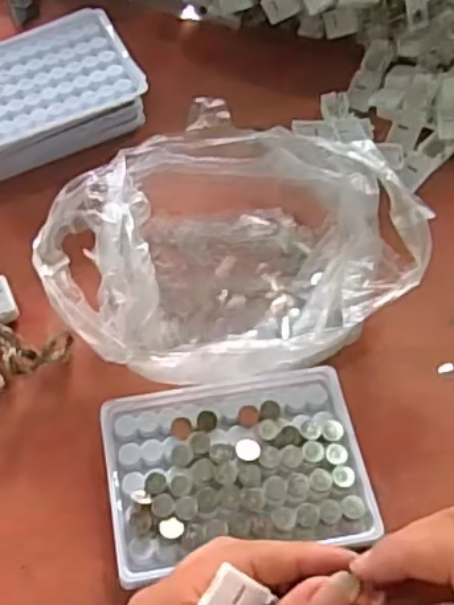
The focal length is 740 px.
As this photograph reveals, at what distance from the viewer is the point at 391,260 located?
0.42 m

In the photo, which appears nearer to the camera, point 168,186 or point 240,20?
point 168,186

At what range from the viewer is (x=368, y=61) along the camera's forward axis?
0.54 metres

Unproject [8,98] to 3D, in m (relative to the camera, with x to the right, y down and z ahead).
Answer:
(-0.144, -0.134, 0.474)

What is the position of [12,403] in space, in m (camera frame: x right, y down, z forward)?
(-0.123, 0.058, 0.418)

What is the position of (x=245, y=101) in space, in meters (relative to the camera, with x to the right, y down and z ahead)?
(0.014, -0.150, 0.546)

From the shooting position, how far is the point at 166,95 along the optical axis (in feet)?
1.78

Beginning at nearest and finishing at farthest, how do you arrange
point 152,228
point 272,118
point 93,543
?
point 93,543, point 152,228, point 272,118

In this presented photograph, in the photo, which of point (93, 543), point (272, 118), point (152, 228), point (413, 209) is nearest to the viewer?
point (93, 543)

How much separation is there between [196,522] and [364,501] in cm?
8.5

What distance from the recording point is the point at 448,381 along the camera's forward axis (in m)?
0.43

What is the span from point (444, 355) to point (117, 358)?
19.0 centimetres

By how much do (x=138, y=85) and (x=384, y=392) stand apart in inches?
9.86

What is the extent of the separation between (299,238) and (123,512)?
205 mm

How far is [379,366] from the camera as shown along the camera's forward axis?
437mm

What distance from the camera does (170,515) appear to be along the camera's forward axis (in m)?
0.37

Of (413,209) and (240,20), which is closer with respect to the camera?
(413,209)

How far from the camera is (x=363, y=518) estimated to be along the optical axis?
1.225 ft

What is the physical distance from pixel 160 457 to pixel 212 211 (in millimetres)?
180

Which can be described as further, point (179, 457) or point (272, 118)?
point (272, 118)

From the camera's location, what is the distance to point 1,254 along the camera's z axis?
0.46 m

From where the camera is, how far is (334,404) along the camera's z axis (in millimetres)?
406

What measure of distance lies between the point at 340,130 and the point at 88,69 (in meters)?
0.18
